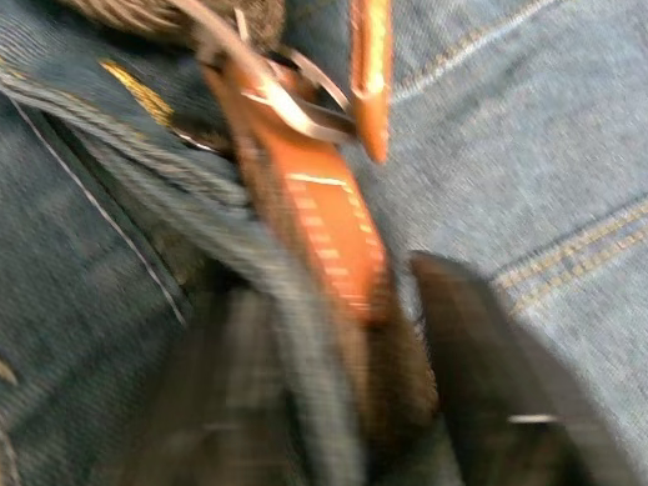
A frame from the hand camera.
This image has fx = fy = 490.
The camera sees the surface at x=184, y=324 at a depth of 9.4 cm.
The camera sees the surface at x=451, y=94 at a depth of 13.3 cm.
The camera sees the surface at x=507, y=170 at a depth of 13.3 cm.
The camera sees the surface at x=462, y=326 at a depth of 7.6 cm.
